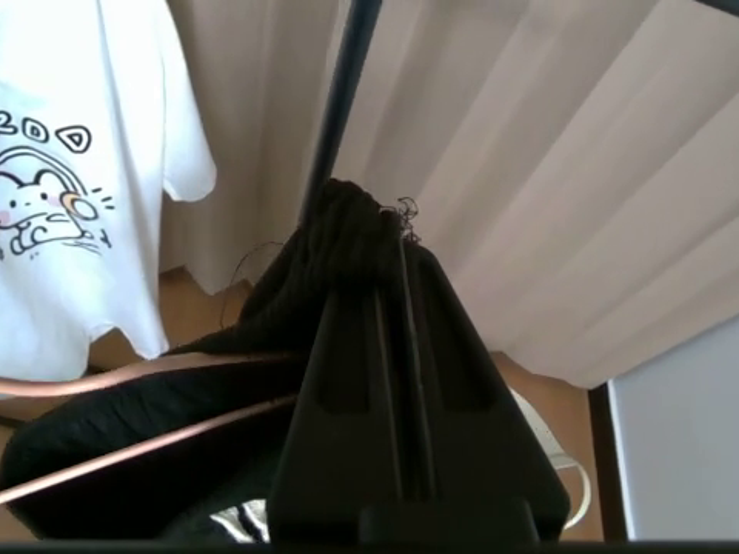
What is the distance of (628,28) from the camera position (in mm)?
662

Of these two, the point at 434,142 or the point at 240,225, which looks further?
the point at 240,225

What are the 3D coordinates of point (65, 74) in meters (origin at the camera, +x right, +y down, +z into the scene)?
(-0.286, -0.191, 0.455)

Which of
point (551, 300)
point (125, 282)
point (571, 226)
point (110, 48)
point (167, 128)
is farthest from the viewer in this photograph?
point (551, 300)

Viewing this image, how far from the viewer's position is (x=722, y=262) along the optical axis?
102.2 cm

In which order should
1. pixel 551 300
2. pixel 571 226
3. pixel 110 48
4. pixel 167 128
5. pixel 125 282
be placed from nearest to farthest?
pixel 110 48 → pixel 167 128 → pixel 125 282 → pixel 571 226 → pixel 551 300

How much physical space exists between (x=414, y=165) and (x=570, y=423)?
1.041m

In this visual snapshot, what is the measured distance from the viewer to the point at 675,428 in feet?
4.119

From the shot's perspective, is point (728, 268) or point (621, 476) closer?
point (728, 268)

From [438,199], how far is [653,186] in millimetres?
373

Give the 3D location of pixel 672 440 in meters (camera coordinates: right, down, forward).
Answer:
(0.746, 0.405, 1.254)

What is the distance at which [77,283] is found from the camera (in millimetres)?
739

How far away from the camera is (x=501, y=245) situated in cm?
107.6

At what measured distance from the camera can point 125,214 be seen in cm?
60.4

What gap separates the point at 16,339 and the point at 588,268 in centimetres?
106.7

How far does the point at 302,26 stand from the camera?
72.7 centimetres

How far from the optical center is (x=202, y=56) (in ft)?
2.549

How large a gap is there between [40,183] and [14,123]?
3.72 inches

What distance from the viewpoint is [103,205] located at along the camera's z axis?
57.5 centimetres

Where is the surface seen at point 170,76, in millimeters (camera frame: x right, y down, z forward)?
(-217, -219, 533)

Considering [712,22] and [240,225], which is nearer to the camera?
[712,22]

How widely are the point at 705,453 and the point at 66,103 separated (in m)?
1.378

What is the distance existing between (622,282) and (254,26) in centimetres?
91.6
